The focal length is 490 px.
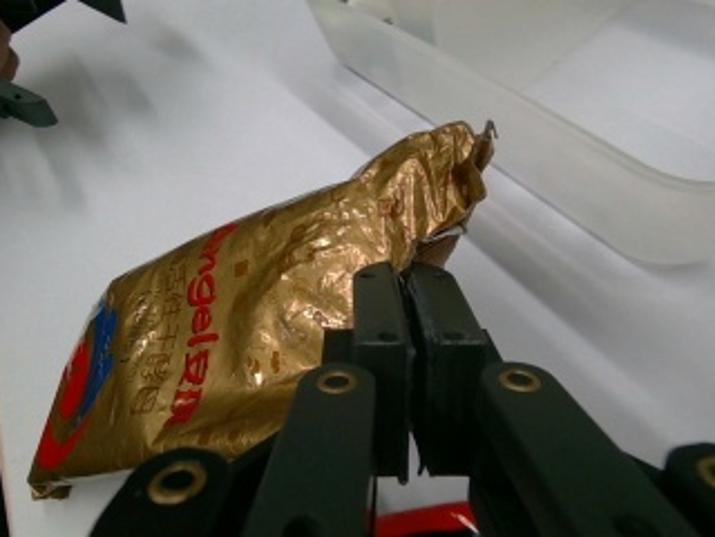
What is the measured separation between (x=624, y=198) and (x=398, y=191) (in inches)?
2.81

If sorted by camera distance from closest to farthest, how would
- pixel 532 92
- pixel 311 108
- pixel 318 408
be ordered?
pixel 318 408
pixel 532 92
pixel 311 108

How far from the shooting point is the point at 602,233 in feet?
0.540

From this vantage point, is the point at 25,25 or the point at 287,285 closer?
the point at 287,285

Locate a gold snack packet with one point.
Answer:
[244, 336]

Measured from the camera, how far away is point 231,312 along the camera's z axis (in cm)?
12.6

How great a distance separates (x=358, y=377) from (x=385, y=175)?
57 millimetres

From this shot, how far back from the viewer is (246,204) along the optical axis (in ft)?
0.769

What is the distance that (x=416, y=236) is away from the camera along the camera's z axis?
0.108 metres

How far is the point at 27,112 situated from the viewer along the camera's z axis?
24.5 cm

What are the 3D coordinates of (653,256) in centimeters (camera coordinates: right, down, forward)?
(9.4, -0.4, 15.3)

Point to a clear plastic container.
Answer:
(602, 144)

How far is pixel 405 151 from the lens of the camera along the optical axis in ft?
0.366

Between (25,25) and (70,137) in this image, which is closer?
(70,137)

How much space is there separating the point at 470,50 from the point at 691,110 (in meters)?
0.090

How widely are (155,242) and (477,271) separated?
0.157m

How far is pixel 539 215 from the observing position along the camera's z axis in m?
0.184

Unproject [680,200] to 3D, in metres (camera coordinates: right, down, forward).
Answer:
(0.081, -0.017, 0.121)

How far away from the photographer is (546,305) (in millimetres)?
166
